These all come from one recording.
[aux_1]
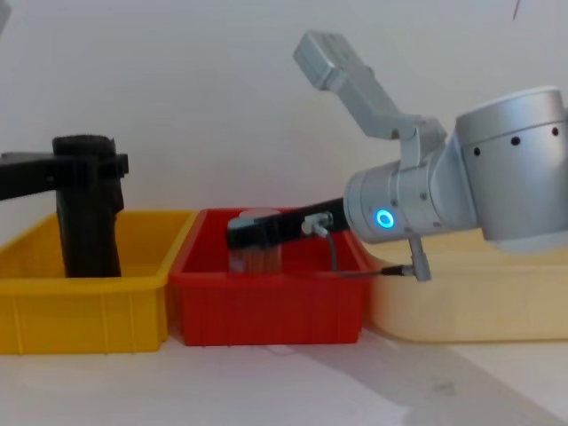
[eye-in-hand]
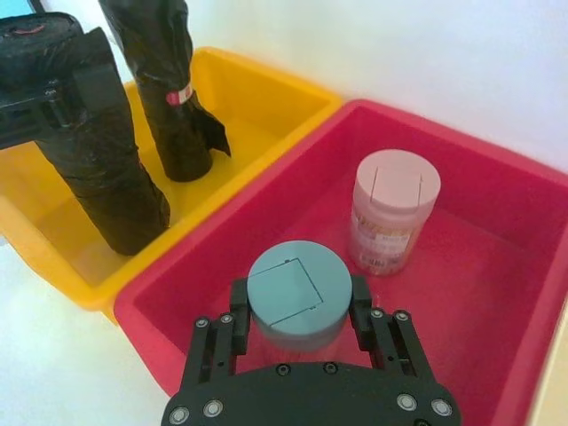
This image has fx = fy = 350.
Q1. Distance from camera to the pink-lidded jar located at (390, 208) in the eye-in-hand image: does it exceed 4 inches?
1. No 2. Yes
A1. 2

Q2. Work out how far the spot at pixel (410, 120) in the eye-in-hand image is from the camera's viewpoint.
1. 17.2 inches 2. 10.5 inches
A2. 2

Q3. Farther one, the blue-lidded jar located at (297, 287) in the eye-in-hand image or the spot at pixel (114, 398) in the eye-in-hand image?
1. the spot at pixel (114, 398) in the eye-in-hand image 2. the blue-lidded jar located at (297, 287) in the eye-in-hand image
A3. 1

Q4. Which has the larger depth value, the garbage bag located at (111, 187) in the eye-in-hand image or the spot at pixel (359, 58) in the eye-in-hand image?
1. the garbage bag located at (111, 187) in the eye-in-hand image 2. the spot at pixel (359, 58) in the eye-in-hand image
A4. 2

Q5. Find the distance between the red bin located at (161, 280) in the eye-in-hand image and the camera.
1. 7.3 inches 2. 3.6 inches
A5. 1

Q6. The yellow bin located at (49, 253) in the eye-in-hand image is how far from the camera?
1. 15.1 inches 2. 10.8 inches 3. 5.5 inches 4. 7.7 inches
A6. 4

